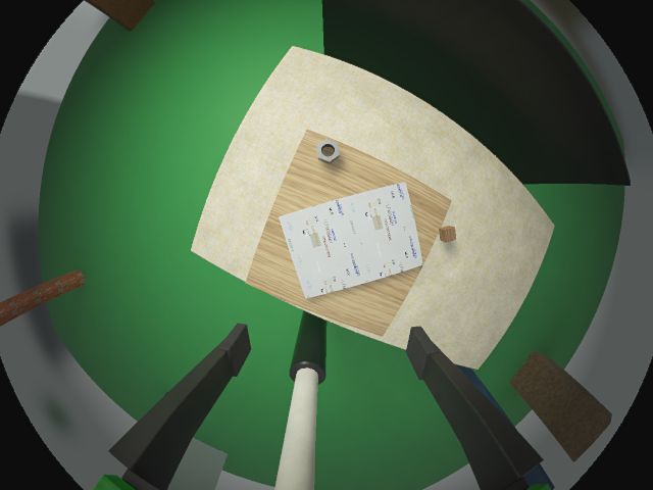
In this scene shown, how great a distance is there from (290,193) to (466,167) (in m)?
0.381

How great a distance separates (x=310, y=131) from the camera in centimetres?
36.9

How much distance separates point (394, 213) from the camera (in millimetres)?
388

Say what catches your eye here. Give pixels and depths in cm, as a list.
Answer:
- nut (328, 145): 36.6 cm
- book (353, 240): 39.8 cm
- block (447, 234): 37.6 cm

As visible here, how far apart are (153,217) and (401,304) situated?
151.7 centimetres

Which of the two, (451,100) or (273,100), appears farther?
(451,100)

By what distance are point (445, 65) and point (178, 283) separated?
1700 millimetres

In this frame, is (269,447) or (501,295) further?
(269,447)

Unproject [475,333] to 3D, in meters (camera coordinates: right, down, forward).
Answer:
(0.410, 0.242, 0.454)

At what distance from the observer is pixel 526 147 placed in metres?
0.406

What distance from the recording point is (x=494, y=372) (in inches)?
52.87

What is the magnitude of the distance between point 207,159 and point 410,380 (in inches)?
80.10

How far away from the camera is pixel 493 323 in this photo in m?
0.449

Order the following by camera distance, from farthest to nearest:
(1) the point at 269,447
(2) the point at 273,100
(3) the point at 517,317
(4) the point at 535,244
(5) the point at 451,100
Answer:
(1) the point at 269,447, (3) the point at 517,317, (5) the point at 451,100, (4) the point at 535,244, (2) the point at 273,100

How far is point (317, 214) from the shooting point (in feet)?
1.278

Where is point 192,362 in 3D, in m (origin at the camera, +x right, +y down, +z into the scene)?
(-1.091, 0.958, 1.321)

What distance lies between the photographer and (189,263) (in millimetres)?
1159

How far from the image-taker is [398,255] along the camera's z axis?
403 millimetres
